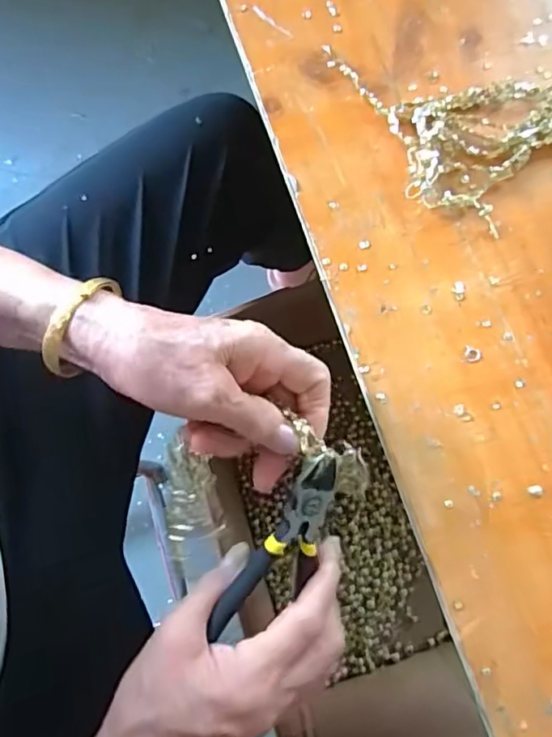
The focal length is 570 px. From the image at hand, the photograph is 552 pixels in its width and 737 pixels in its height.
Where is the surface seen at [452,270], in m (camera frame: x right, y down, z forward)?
(0.107, -0.061, 0.337)

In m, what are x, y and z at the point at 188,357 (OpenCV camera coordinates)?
(-0.040, -0.007, 0.271)

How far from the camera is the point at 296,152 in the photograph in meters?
0.353

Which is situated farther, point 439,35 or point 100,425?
point 100,425

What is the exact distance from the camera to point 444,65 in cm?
36.5

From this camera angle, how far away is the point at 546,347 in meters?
0.329

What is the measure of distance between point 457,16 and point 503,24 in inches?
1.24

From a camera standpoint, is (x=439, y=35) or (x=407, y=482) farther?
(x=439, y=35)

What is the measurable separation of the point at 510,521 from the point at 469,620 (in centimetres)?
5.4

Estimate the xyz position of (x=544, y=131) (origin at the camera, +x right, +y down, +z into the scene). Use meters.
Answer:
(0.174, -0.153, 0.348)

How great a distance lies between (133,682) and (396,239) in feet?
0.896

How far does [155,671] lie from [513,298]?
27.6 cm

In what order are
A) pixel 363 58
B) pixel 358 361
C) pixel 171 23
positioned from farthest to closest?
pixel 171 23, pixel 363 58, pixel 358 361

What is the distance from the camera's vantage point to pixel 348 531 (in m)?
0.855

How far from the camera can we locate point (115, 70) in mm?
1177

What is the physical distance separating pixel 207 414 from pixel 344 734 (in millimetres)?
571

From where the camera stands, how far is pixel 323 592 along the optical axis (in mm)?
313

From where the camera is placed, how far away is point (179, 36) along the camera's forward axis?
1.081m

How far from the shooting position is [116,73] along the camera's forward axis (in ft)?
3.865

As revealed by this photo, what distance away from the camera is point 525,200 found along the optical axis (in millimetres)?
346

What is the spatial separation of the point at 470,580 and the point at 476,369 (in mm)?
111

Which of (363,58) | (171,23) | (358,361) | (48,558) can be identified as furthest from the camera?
(171,23)
